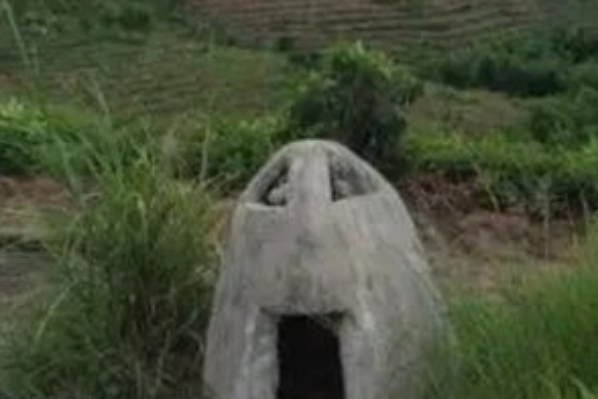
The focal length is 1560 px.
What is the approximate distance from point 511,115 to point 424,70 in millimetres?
5912

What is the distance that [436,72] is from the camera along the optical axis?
2284cm

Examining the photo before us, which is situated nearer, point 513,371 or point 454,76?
point 513,371

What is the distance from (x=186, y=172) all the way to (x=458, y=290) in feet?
2.65

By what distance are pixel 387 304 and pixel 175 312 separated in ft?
1.65

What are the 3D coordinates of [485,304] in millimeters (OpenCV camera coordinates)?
(392, 220, 3299)

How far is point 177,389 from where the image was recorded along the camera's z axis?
3.49 m

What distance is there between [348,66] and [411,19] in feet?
66.8

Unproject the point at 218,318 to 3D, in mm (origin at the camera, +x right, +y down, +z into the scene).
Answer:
(-171, 253, 3340)

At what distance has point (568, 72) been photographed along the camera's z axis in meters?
22.8

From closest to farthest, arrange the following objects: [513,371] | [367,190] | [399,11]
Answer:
[513,371] < [367,190] < [399,11]

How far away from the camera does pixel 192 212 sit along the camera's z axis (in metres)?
3.46

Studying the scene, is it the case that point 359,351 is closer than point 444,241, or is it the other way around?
point 359,351

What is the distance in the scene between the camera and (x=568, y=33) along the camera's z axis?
26.2 metres

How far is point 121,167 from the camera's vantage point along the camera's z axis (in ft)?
11.3

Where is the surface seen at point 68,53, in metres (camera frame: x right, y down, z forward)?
(-2.39, -1.50, 16.10)

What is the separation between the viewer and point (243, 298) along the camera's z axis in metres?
3.30

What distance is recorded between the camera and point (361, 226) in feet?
11.0

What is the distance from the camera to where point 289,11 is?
26603mm

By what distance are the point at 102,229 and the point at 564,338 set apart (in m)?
1.05

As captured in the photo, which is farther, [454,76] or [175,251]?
[454,76]

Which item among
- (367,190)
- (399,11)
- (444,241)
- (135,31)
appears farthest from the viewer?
(399,11)

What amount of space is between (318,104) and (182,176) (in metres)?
3.62
